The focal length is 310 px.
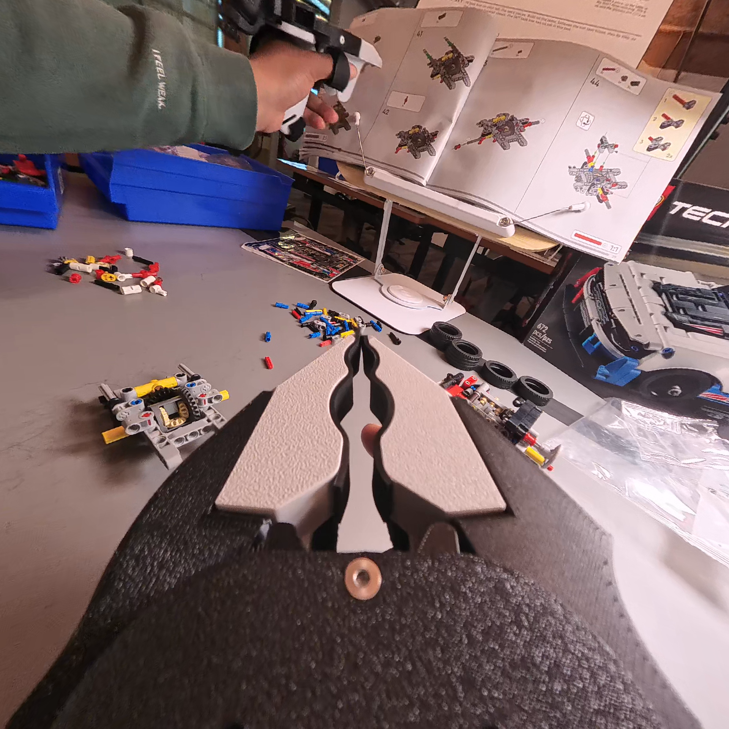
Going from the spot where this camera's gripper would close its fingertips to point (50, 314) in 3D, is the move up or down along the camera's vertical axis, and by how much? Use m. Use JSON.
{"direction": "up", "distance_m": 0.029}

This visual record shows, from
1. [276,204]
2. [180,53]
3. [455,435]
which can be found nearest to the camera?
[455,435]

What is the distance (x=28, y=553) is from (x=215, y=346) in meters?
0.183

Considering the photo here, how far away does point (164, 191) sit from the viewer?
18.50 inches

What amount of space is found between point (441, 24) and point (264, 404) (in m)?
0.531

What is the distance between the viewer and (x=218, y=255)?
0.461m

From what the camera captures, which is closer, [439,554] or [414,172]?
[439,554]

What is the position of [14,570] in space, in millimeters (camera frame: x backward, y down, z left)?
(-133, 89, 152)

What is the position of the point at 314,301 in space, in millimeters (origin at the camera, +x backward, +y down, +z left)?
(-412, -85, 67)

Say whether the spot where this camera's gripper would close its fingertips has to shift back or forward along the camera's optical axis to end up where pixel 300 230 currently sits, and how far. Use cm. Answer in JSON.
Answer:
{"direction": "forward", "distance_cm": 54.4}

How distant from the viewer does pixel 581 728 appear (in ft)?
0.120

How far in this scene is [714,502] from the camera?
255mm

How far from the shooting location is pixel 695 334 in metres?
0.352

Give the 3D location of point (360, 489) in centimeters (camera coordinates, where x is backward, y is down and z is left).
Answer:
(-21.1, 8.7, 0.2)

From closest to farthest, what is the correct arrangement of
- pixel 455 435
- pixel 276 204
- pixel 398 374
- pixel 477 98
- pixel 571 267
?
pixel 455 435
pixel 398 374
pixel 477 98
pixel 571 267
pixel 276 204

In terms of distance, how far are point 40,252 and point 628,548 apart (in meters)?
0.622

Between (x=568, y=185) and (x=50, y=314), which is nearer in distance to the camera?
(x=50, y=314)

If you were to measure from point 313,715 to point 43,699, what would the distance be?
0.121 ft

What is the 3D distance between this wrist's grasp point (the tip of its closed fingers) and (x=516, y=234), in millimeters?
335

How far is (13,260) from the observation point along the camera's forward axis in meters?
0.310

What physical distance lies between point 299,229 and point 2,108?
524mm

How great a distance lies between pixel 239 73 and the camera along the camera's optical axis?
0.940 feet

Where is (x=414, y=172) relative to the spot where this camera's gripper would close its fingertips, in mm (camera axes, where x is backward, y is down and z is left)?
(-240, -231, -64)

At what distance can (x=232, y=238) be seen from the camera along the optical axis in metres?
0.535

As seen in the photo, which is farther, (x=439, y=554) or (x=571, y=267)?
(x=571, y=267)

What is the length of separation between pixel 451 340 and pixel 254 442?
363 millimetres

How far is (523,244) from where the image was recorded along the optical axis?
0.383 m
